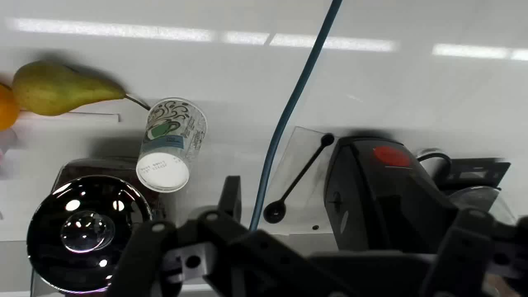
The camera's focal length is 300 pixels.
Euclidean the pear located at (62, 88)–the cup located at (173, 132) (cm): 13.5
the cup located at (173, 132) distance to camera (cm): 36.8
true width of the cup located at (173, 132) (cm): 6.8
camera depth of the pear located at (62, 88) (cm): 35.2
